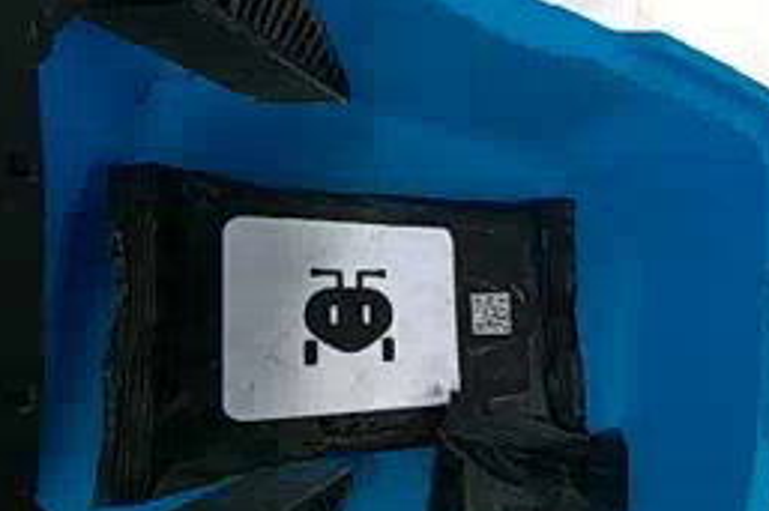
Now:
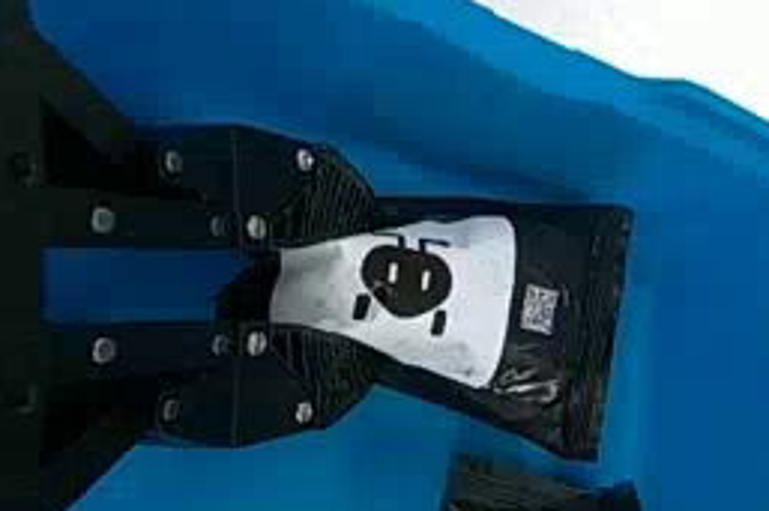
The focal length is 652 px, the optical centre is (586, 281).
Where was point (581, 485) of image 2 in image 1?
[567, 427]
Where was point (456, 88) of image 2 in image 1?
[437, 41]
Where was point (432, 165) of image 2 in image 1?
[420, 120]
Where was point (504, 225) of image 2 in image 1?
moved
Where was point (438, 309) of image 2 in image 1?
moved
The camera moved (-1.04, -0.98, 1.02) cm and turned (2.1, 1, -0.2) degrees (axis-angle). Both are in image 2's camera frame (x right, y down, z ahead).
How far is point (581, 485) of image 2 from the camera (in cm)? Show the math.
Same point in image 1: (567, 427)
Lens distortion: small
Without the rotation = (567, 427) rotated by (-2.1, -1, 0.2) degrees = (555, 452)
Disparity in y = 452 − 485 = -33 px
Pixels from centre = 452 − 281 = 171 px
Depth = (focal length × move down − pixels from centre × move ahead) ÷ disparity = (652 × (-0.98) − 171 × 1.02) ÷ (-33) = (-638.96 − 174.42) ÷ (-33) = -813.38 ÷ (-33) = 24.6 cm
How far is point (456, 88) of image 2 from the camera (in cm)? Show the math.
Same point in image 1: (437, 41)
Lens distortion: small
Without the rotation = (437, 41) rotated by (-2.1, -1, 0.2) degrees = (428, 66)
Disparity in x = 428 − 456 = -28 px
Pixels from centre = 428 − 586 = -158 px
Depth = (focal length × move right − pixels from centre × move ahead) ÷ disparity = (652 × (-1.04) − (-158) × 1.02) ÷ (-28) = (-678.08 − (-161.16)) ÷ (-28) = -516.92 ÷ (-28) = 18.5 cm
